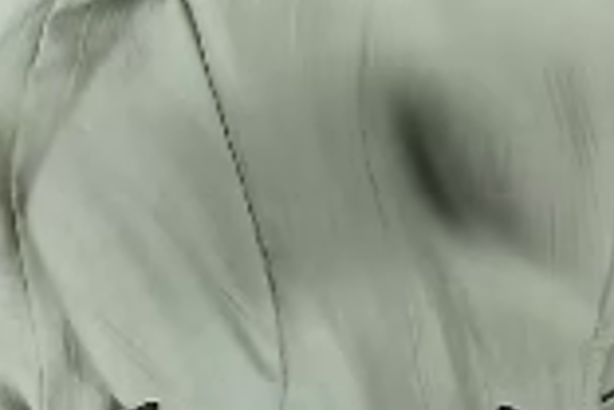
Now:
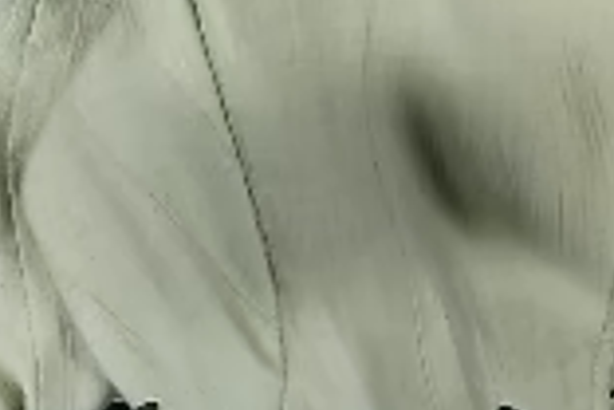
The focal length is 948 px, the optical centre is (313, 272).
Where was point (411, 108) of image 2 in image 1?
[406, 118]
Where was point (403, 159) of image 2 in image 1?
[399, 174]
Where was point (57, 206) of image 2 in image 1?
[60, 225]
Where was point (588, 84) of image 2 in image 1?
[577, 99]
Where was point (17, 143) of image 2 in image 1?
[22, 166]
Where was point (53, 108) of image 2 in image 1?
[56, 129]
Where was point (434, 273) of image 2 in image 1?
[430, 284]
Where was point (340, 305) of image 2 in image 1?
[338, 316]
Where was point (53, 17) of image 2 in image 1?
[57, 45]
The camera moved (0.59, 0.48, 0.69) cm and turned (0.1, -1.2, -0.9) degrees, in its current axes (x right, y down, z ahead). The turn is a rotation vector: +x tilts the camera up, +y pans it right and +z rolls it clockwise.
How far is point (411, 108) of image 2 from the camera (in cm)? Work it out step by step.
In image 1: (406, 118)
Lens distortion: small
Without the rotation = (406, 118) rotated by (-0.1, 1.2, 0.9) degrees = (428, 121)
Shift in x = 428 − 411 = 17 px
Pixels from centre = 428 − 313 = 115 px
Depth = (focal length × move right − pixels from centre × move ahead) / shift = (948 × 0.59 − 115 × 0.69) / 17 = (559.32 − 79.35) / 17 = 479.97 / 17 = 28.2 cm
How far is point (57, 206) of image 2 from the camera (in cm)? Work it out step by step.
In image 1: (60, 225)
Lens distortion: small
Without the rotation = (60, 225) rotated by (-0.1, 1.2, 0.9) degrees = (82, 223)
Shift in x = 82 − 57 = 25 px
Pixels from centre = 82 − 313 = -231 px
Depth = (focal length × move right − pixels from centre × move ahead) / shift = (948 × 0.59 − (-231) × 0.69) / 25 = (559.32 − (-159.39)) / 25 = 718.71 / 25 = 28.7 cm
